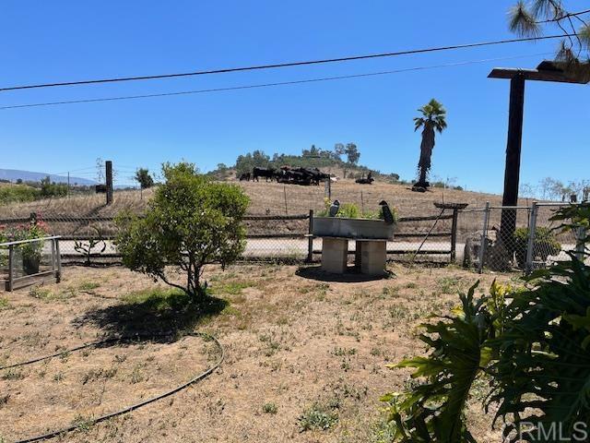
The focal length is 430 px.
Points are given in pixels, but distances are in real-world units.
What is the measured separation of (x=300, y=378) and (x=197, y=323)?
2284 millimetres

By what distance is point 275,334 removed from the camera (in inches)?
210

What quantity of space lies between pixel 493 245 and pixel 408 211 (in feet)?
41.1

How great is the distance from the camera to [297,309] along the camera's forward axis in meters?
6.43

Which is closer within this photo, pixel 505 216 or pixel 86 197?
pixel 505 216

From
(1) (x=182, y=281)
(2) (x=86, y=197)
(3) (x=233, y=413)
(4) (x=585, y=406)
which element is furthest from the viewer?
(2) (x=86, y=197)

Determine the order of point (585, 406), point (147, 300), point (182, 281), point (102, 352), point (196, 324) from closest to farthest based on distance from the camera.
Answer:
1. point (585, 406)
2. point (102, 352)
3. point (196, 324)
4. point (147, 300)
5. point (182, 281)

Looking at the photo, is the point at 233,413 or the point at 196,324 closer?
the point at 233,413

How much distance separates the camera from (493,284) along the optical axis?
170 cm

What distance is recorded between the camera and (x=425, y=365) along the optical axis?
1458mm

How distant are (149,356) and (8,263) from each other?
5.15 meters

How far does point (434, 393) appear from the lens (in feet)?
4.84

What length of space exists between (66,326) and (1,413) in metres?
2.43

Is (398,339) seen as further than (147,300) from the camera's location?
No

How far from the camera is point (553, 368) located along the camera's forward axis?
3.65 feet

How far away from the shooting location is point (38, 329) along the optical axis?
5707 millimetres

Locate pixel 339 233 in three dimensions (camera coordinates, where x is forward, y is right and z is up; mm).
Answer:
(8867, 932, -259)

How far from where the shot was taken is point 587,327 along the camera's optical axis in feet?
3.36

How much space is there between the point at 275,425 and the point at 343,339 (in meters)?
2.03

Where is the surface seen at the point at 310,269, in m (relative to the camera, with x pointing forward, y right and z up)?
(9.65, 0.35, -1.08)

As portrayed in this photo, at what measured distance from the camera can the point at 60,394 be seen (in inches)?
151

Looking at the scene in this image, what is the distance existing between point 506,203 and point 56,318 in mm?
10112

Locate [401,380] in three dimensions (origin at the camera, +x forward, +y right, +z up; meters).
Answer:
(3.96, 0.99, -1.48)
